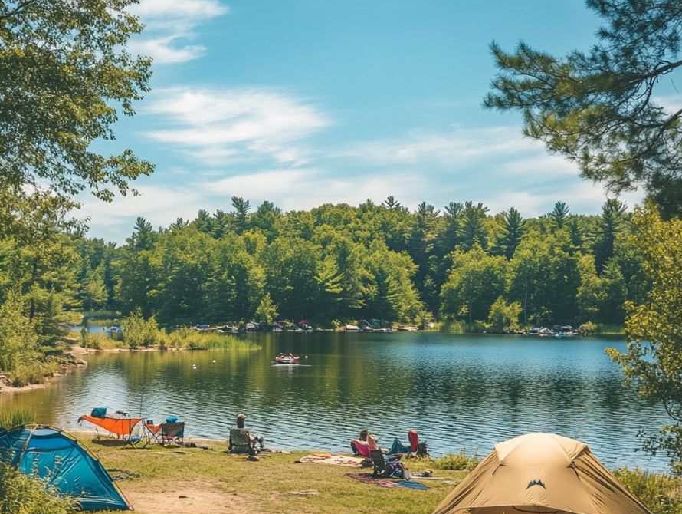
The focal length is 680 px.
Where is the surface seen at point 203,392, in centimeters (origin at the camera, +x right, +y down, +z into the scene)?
(-764, 750, 3735)

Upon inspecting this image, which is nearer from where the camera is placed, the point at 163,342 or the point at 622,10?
the point at 622,10

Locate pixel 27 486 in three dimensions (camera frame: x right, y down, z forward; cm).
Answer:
(-468, 344, 991)

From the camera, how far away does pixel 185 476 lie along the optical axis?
15.2 meters

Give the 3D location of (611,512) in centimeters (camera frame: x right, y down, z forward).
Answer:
(454, 430, 1175)

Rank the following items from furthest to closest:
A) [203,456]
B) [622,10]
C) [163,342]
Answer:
[163,342] → [203,456] → [622,10]

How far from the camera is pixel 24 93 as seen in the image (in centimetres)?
1190

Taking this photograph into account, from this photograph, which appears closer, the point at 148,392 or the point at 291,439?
the point at 291,439

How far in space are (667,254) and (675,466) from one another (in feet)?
13.8

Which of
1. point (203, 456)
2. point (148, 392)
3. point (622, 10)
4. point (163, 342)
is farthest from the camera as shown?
point (163, 342)

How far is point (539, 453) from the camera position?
12182mm

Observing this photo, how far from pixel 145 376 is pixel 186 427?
18.1 metres

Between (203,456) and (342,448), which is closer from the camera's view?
(203,456)

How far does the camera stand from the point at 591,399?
125 feet

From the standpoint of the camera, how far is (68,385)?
1555 inches

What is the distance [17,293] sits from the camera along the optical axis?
160ft

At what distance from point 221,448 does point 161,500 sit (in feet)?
26.0

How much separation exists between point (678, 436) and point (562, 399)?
24874 millimetres

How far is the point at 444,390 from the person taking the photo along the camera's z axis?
40164mm

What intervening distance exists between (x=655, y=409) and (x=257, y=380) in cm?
2219

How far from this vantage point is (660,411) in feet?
114

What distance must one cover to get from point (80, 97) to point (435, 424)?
21.9m

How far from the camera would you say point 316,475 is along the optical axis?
16371 mm
